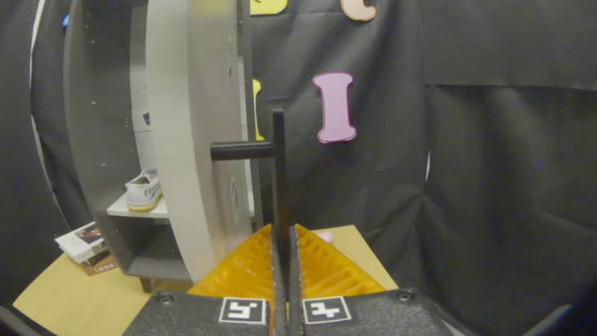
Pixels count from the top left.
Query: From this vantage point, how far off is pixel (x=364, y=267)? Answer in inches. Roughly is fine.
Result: Measured from the camera, pixel (x=364, y=267) is 30 in away.
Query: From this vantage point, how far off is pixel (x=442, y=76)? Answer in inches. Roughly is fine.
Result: Measured from the camera, pixel (x=442, y=76) is 33 in away.
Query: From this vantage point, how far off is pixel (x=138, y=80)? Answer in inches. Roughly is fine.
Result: Measured from the camera, pixel (x=138, y=80) is 24 in away.
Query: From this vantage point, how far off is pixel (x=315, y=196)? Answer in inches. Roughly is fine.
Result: Measured from the camera, pixel (x=315, y=196) is 44 in away.
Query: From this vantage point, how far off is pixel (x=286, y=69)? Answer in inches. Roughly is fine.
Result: Measured from the camera, pixel (x=286, y=69) is 35 in away.
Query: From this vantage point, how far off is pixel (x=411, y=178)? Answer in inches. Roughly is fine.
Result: Measured from the camera, pixel (x=411, y=178) is 43 in away.
